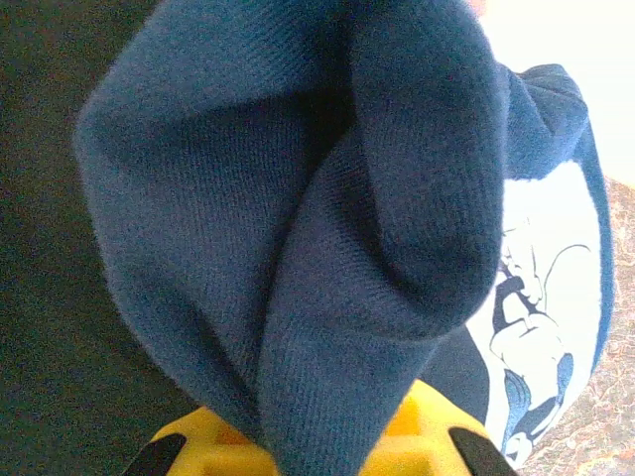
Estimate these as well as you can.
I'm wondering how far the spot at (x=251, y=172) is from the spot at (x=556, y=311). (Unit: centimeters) 13.7cm.
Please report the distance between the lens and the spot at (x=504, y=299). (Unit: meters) 0.132m.
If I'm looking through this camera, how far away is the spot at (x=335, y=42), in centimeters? 5.8cm.
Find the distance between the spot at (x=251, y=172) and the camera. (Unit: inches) 2.4in.
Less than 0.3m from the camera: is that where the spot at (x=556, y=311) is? Yes.
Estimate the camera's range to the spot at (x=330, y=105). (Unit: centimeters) 6.3cm.
